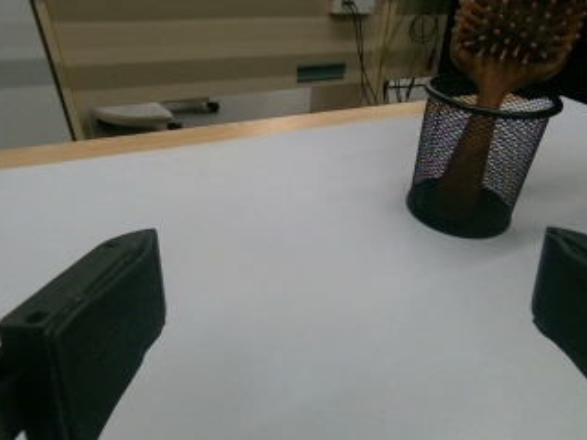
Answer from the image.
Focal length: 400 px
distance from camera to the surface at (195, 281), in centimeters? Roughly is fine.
The distance from the camera to the surface at (195, 281) is 24 centimeters.
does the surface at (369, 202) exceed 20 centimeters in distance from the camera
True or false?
true
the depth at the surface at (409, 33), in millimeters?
Along the camera's viewing axis, the surface at (409, 33) is 1578 millimeters out.
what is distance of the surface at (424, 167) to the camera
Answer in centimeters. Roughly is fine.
The camera is separated from the surface at (424, 167) by 29 centimeters.
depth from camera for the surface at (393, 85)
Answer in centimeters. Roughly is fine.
From the lens, the surface at (393, 85) is about 168 centimeters away.
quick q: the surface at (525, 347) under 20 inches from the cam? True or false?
true
